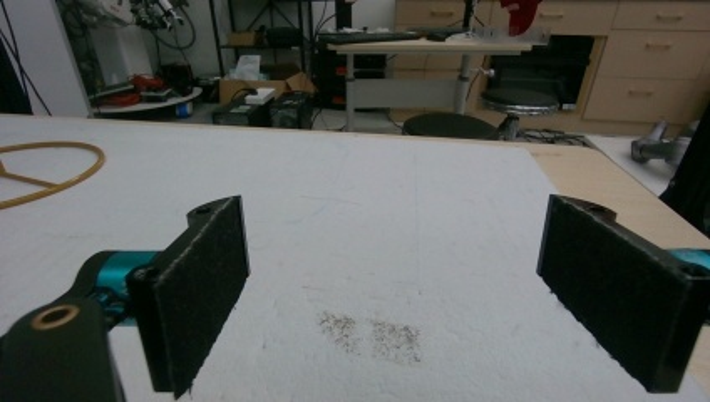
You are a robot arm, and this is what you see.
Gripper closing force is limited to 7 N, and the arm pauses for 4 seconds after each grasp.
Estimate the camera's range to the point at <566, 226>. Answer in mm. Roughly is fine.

93

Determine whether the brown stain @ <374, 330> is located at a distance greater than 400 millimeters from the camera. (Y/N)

N.

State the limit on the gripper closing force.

The gripper closing force is limited to 7 N.

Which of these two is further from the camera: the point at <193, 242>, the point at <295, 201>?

point at <295, 201>

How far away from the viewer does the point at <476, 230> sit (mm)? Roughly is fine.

261

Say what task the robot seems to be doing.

No clear task; gripper open over table

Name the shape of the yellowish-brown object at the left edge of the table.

A ring with inner spokes

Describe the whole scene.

An open gripper with two dark, flat-faced fingers is held over a table with a white covering, which has a speckled brown mark on it and a yellowish-brown ring-shaped object at the left. Behind the table is a cluttered workspace with another table, round stools, wooden drawers, a cardboard box and assorted equipment.

